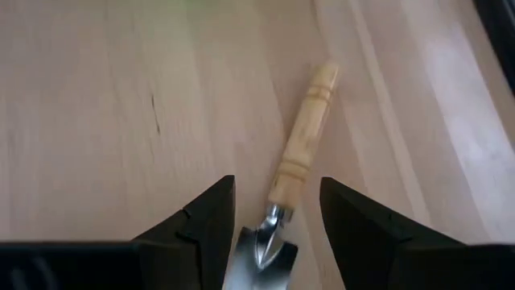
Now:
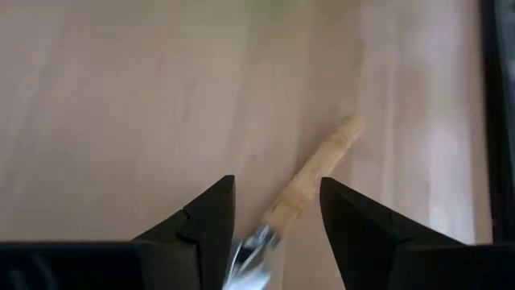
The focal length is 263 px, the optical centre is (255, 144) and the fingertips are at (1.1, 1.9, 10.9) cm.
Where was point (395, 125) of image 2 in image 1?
[377, 53]
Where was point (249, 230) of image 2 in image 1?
[260, 215]
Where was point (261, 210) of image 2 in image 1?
[266, 190]
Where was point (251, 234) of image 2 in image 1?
[262, 219]
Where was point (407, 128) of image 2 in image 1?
[392, 54]
